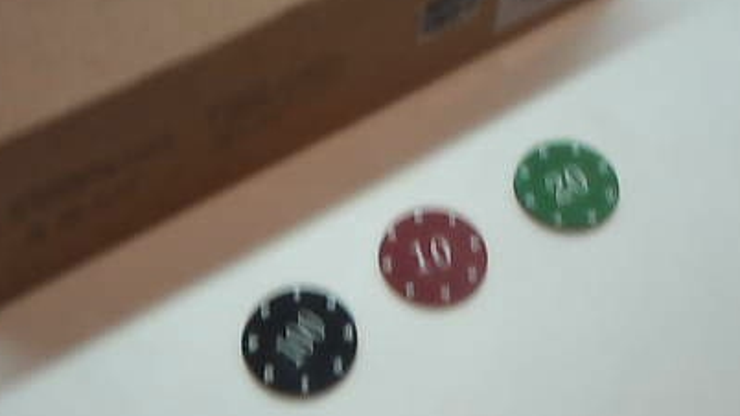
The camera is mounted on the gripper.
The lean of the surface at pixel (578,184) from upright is 89°.
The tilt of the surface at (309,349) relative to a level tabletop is 1°.
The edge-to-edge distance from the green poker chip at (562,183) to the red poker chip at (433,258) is 2 centimetres.
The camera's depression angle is 57°.
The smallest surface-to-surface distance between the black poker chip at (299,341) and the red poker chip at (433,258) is 2 centimetres.
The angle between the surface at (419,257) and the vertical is 90°.
